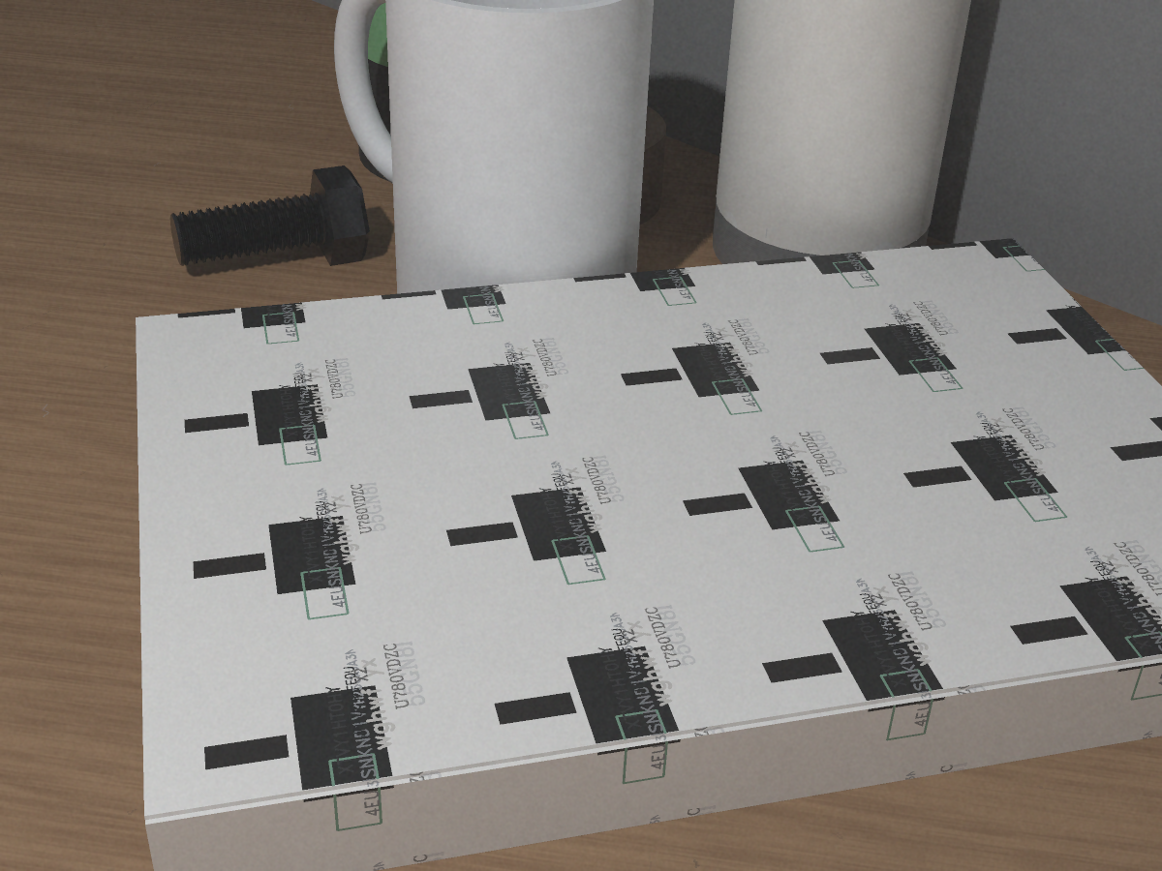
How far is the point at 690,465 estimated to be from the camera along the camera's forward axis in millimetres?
341

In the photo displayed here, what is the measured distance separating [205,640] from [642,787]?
87 millimetres

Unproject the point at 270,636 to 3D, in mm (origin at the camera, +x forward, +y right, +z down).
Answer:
(291, -59, 38)

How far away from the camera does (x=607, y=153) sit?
1.301 ft

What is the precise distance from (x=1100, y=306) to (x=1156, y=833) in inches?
8.07

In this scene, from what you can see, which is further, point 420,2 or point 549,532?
point 420,2

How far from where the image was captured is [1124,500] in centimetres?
33.6

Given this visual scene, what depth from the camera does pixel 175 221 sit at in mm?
434

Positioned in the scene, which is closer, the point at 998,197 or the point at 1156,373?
the point at 1156,373

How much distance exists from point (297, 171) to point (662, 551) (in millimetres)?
249

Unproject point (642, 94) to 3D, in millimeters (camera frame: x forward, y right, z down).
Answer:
(401, 16, -90)

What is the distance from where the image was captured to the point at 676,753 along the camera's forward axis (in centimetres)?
27.6

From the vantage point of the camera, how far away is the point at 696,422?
0.355 meters

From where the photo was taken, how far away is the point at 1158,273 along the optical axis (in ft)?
1.437

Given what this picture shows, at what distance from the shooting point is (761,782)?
0.286 meters

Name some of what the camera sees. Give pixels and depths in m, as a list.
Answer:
- bolt [281,224]: 0.445 m

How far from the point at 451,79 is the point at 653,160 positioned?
0.111 m

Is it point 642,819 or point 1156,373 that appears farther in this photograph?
point 1156,373
